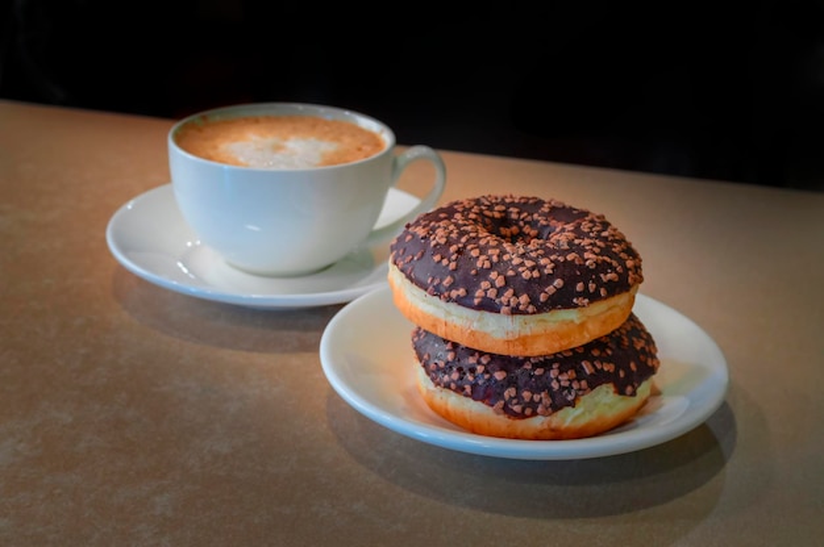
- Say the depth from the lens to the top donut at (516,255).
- 468 millimetres.
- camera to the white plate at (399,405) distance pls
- 481 millimetres.
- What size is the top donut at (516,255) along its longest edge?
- 87 millimetres.
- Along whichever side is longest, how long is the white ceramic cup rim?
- 105 millimetres.
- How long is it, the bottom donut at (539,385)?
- 81 millimetres.
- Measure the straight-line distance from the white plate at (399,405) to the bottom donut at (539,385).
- 52 millimetres.
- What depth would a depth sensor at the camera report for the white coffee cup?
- 567 millimetres.
